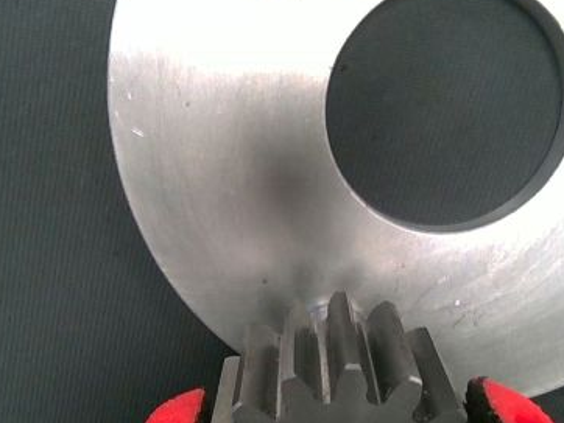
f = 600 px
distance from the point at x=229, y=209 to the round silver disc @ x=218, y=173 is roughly 0.008 m
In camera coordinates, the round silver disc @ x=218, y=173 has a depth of 0.125 m.
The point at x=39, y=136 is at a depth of 0.129 m.
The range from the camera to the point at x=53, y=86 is 0.127 m.
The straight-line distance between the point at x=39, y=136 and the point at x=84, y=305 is 0.039 m.
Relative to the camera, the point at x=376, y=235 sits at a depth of 0.128 m.
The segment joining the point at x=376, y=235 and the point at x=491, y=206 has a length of 0.027 m.
